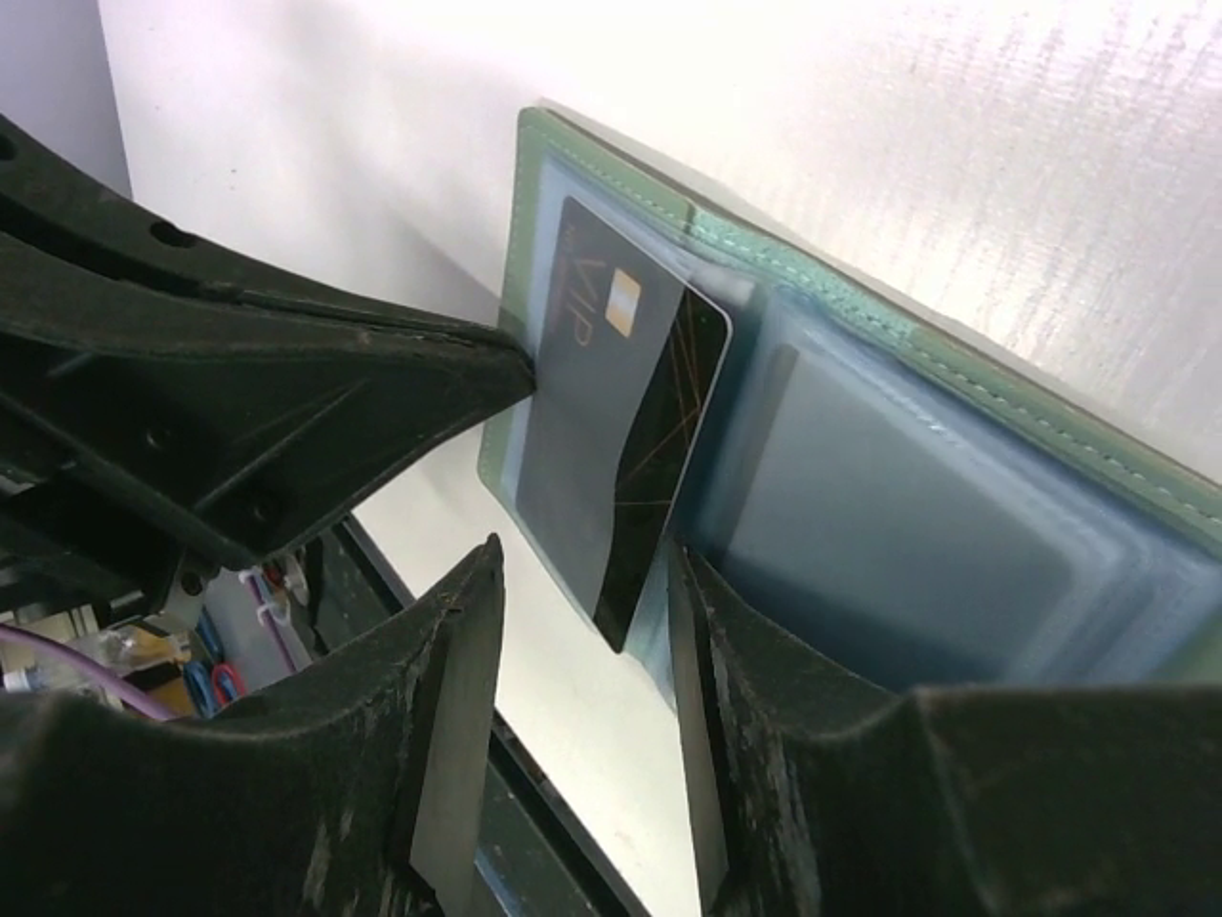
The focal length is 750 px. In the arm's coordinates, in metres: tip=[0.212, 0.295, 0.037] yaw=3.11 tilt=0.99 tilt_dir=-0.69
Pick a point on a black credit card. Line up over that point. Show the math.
Black credit card: at (634, 342)
Spot straight below the gripper: (647, 538)
Error right in the picture: about -0.003 m
Error up in the picture: about 0.041 m
Picture right, in the arm's axes = (cos(yaw), sin(yaw)) = (cos(3.11), sin(3.11)) = (-1.000, 0.032)
Picture up, in the arm's axes = (-sin(yaw), cos(yaw)) = (-0.032, -1.000)
Move = error right * picture right + error up * picture up = -0.003 * (-1.000, 0.032) + 0.041 * (-0.032, -1.000) = (0.002, -0.041) m
New position = tip + move = (0.212, 0.295) + (0.002, -0.041) = (0.214, 0.254) m
Length of the move = sqrt(0.002^2 + (-0.041)^2) = 0.041 m
Lined up to begin with (within 0.02 m)? 0.041 >= 0.02, so no
